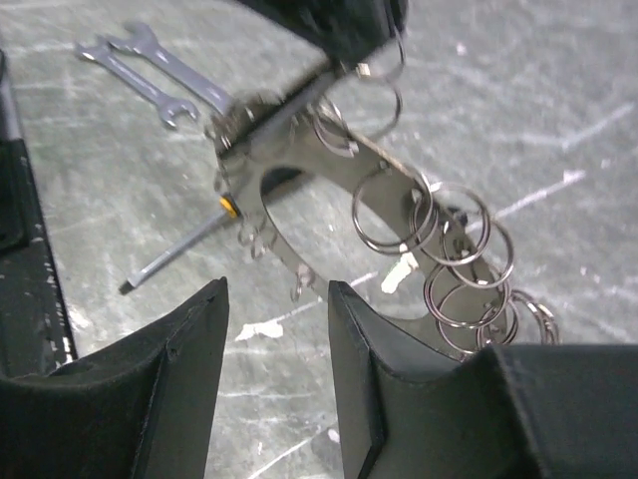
1. How far from the camera would you say the spot at (224,67) is? Use cm. No need to be exact. Tell me briefly.
Maybe 43 centimeters.
2. Give me the depth of the spot at (220,401). Use cm. No need to be exact. Tell me briefly.
Approximately 28 centimeters.
3. Which one's nearer, the spot at (325,231) or the spot at (178,433)? Tell me briefly.
The spot at (178,433), it seems.
4. How far does the spot at (442,183) lie from the point of view of this shot? Use cm. No need to be exact. Tell me briefly.
Maybe 37 centimeters.
5. Which has more distance from the camera: the spot at (314,259) or the spot at (434,140)? Tell me briefly.
The spot at (434,140) sits farther back.
6. need distance the spot at (314,259) to the spot at (178,433)
Use cm. No need to be exact. Tell me briefly.
It comes to 25 centimeters.
7. Calculate the distance from the spot at (434,140) to the spot at (325,231). Use cm. No need to be exact. Tell me briefly.
It's about 14 centimeters.
